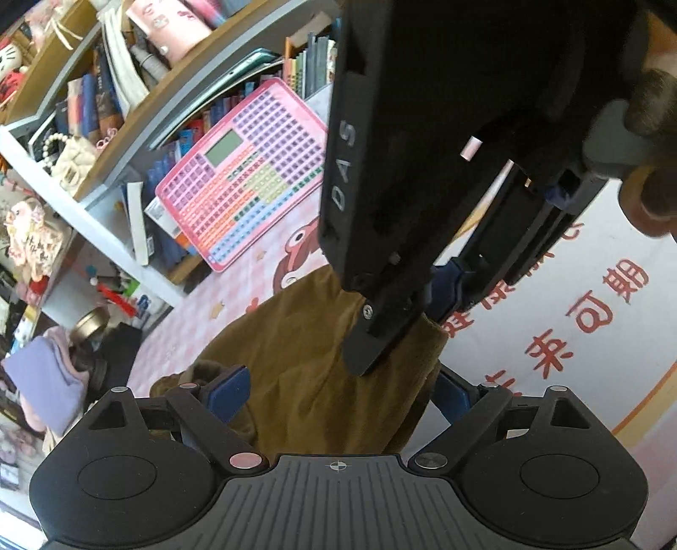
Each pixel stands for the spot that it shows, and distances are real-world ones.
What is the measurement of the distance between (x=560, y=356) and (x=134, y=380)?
27.56 inches

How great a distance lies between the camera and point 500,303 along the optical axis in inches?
7.34

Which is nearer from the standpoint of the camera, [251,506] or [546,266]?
[251,506]

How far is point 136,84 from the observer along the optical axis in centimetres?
33.9

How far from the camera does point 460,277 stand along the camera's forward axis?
11.8 centimetres

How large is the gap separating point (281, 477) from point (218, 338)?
0.29 m

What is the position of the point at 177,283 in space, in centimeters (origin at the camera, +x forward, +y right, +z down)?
(61.8, -34.8, -1.8)

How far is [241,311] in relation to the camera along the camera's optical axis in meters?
0.40

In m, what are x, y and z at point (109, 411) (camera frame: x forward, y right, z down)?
(0.071, -0.069, 0.036)

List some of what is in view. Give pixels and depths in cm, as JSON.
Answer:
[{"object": "garment", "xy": [305, 372], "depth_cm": 23.4}, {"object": "pink keyboard toy", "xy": [240, 178], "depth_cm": 49.9}, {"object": "bookshelf", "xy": [130, 122], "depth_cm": 39.8}]

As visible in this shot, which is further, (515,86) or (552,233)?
(552,233)

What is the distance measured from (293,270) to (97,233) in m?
0.44

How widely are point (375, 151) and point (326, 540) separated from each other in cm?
6.7

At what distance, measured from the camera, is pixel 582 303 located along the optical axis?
0.484ft

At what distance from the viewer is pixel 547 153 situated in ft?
0.18

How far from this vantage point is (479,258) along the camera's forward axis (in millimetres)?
115

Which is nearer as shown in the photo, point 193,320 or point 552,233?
point 552,233

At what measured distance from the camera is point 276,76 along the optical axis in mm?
476
